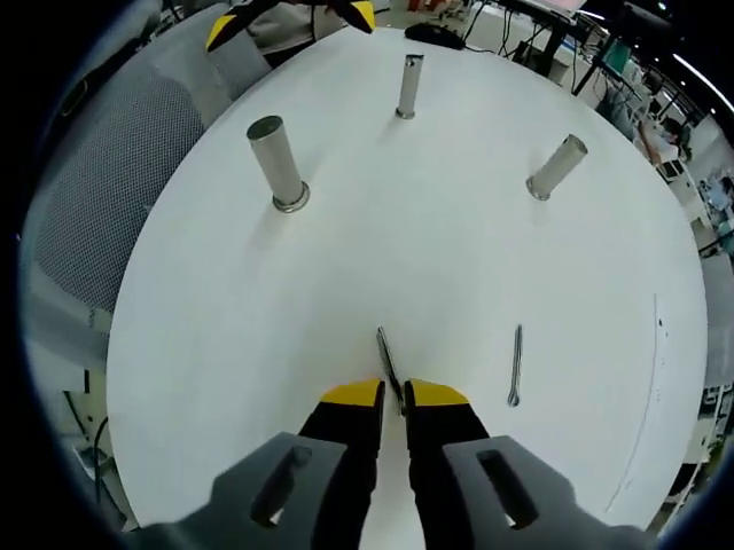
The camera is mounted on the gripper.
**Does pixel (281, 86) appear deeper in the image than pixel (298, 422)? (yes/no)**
yes

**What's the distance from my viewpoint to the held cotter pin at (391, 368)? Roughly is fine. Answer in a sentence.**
The z-distance from the camera to the held cotter pin at (391, 368) is 12 centimetres.

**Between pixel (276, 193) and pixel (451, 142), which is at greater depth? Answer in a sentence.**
Of pixel (276, 193) and pixel (451, 142), the more remote from the camera is pixel (451, 142).

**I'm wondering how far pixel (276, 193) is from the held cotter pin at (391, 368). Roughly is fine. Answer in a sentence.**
The distance from the held cotter pin at (391, 368) to pixel (276, 193) is 12 centimetres.

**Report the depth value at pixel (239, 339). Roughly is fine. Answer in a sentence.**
The estimated depth of pixel (239, 339) from the camera is 12 centimetres.

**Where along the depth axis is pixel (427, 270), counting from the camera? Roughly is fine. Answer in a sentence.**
The distance from the camera to pixel (427, 270) comes out to 14 centimetres.

